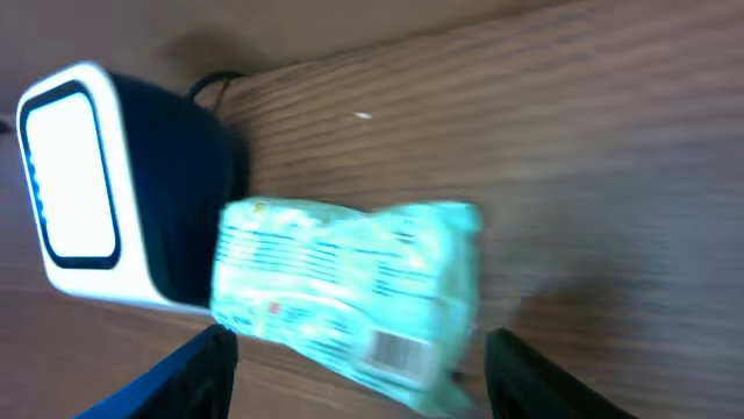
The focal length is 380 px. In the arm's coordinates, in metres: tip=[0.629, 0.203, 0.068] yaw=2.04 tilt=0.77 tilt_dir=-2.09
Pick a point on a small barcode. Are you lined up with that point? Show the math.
Small barcode: at (401, 354)
Going straight down, the gripper lands at: (439, 325)
Gap right in the image ≈ -0.015 m
Gap up in the image ≈ -0.012 m
Image right, in the arm's axes = (cos(yaw), sin(yaw)) = (cos(2.04), sin(2.04)) = (-0.452, 0.892)
Image up, in the arm's axes = (-sin(yaw), cos(yaw)) = (-0.892, -0.452)
Move = gap right · image right + gap up · image up = -0.015 · (-0.452, 0.892) + (-0.012) · (-0.892, -0.452) = (0.017, -0.008) m
Target = tip + move = (0.629, 0.203) + (0.017, -0.008) = (0.646, 0.195) m
Distance to move = √(0.017² + (-0.008)²) = 0.019 m
Lined up (within 0.02 m)? 0.019 < 0.02, so yes
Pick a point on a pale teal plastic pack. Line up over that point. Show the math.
Pale teal plastic pack: at (344, 284)
Going straight down, the gripper lands at: (439, 325)
Gap right in the image ≈ -0.037 m
Gap up in the image ≈ 0.015 m
Image right, in the arm's axes = (cos(yaw), sin(yaw)) = (cos(2.04), sin(2.04)) = (-0.452, 0.892)
Image up, in the arm's axes = (-sin(yaw), cos(yaw)) = (-0.892, -0.452)
Move = gap right · image right + gap up · image up = -0.037 · (-0.452, 0.892) + 0.015 · (-0.892, -0.452) = (0.003, -0.040) m
Target = tip + move = (0.629, 0.203) + (0.003, -0.040) = (0.632, 0.163) m
Distance to move = √(0.003² + (-0.040)²) = 0.040 m
Lined up before the move (within 0.02 m)? 0.040 ≥ 0.02, so no
